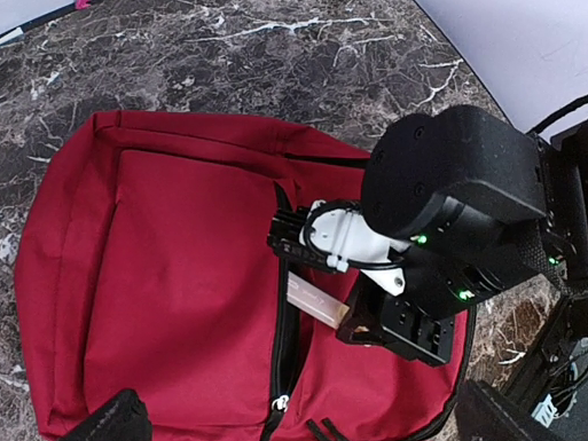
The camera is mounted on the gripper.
For reaching the black zipper at column 284, row 361, does the bag at column 151, row 284 go up or down in the picture?
down

Judging by the photo, is the black zipper at column 284, row 361 more to the left or more to the right than the bag at column 151, row 284?
right

Would the fingertips go beyond being level with the bag at column 151, row 284 if the gripper moved 5 inches the way it points?
no

If we drive the gripper forward 10 inches, do the fingertips stop short of the point where they'd be even with the black zipper at column 284, row 361?
no

